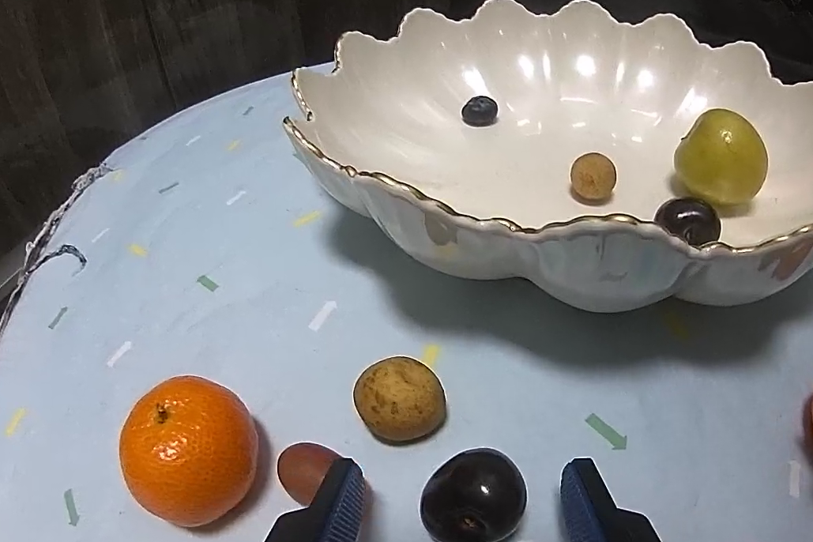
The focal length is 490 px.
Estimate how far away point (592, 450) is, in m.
0.14
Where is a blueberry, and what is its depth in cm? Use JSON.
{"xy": [479, 109], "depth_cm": 26.4}
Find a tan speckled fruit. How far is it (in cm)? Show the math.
Position in the image: (400, 398)
Endpoints: (382, 359), (418, 441)
Size in pixels = √((418 - 382)² + (441 - 359)²) = 90 px
Actual size ≈ 2.7 cm
Depth = focal length × actual size / size in pixels = 490 × 2.7 / 90 = 14.7 cm
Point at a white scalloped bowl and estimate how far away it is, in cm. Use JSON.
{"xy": [386, 181], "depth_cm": 12.0}
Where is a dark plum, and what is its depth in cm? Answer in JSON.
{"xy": [686, 220], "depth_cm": 17.6}
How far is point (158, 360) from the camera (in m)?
0.17
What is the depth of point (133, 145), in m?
0.31
